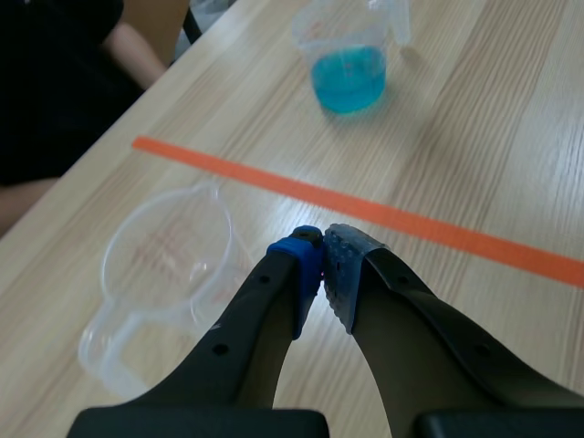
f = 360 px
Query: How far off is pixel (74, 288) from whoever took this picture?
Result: About 0.348 m.
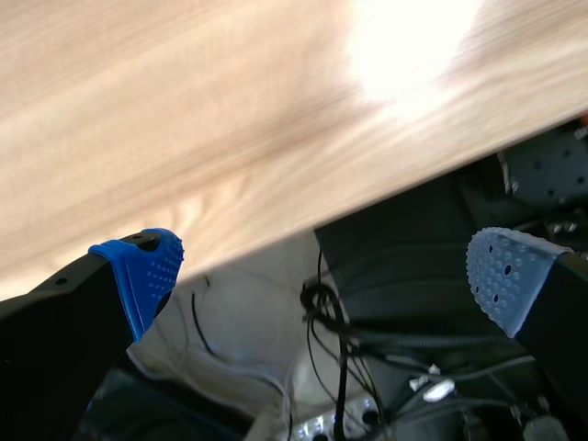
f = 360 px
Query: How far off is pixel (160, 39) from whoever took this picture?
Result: About 0.190 m.
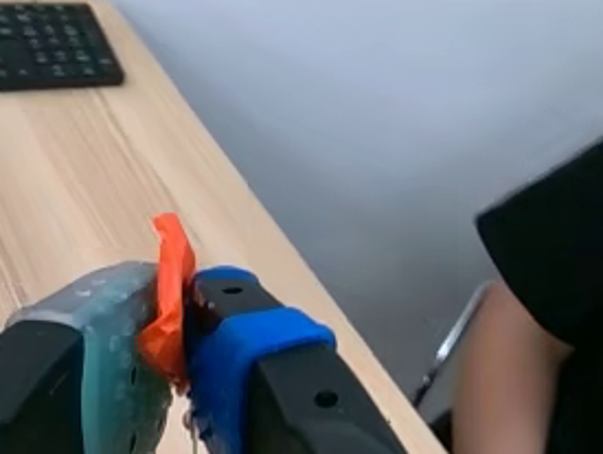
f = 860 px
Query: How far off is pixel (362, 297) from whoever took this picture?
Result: About 1.055 m.
